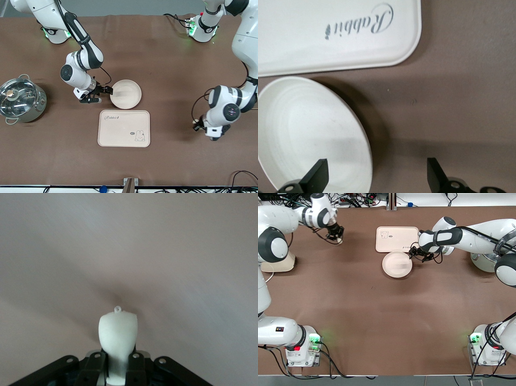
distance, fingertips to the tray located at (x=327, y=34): 6 inches
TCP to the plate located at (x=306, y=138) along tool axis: 3 inches
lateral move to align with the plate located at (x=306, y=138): left by 4 inches
